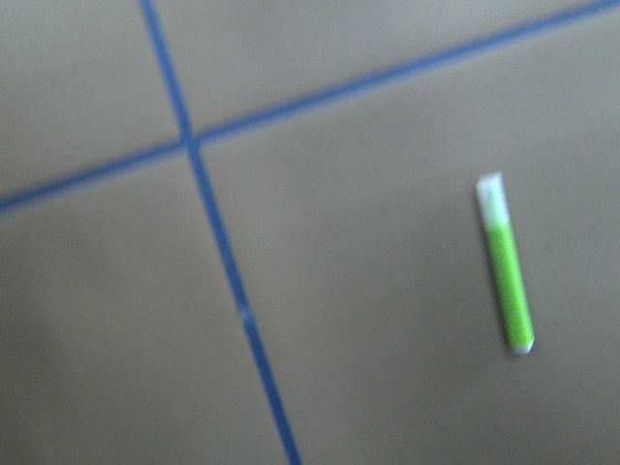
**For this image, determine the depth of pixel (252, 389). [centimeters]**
35.5 cm

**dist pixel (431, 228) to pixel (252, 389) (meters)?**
0.189 m

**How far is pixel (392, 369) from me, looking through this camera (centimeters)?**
35.5 cm

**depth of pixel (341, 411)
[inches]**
14.1 in

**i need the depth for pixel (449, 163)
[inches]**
13.5 in

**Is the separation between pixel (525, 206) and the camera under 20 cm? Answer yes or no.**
No

